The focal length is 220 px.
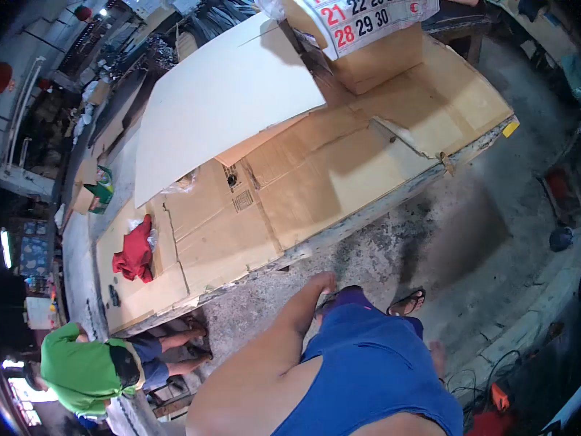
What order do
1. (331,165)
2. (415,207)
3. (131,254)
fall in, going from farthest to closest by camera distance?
(415,207), (131,254), (331,165)

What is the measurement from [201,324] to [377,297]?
1339 mm

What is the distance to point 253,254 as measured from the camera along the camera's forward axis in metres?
0.675

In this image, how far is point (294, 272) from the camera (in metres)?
1.417

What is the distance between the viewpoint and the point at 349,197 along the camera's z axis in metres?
0.612

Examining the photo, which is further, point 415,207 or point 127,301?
point 415,207

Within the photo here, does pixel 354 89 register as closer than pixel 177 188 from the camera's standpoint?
Yes

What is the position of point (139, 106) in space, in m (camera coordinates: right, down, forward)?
(-1.031, -0.766, 1.121)

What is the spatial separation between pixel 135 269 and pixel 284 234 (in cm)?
68.9

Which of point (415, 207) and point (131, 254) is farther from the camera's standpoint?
point (415, 207)

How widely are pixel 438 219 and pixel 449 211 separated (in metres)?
0.090

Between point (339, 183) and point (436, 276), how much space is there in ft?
3.133

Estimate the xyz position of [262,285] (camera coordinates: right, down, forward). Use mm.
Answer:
(-187, 455, 1458)

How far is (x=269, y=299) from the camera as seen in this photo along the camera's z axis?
1424 millimetres

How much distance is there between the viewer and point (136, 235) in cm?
85.9

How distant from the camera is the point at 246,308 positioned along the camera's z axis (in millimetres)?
1459

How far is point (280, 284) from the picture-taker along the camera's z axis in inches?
56.00

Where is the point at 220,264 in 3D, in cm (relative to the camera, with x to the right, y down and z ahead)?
(-23.6, 15.7, 71.3)

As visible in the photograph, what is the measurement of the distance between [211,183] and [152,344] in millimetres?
1160

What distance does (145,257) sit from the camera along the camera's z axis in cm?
79.2

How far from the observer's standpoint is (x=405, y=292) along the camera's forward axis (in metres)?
1.149

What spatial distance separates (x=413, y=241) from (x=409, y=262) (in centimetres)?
12.8

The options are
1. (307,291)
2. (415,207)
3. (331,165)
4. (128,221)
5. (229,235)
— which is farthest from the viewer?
(415,207)
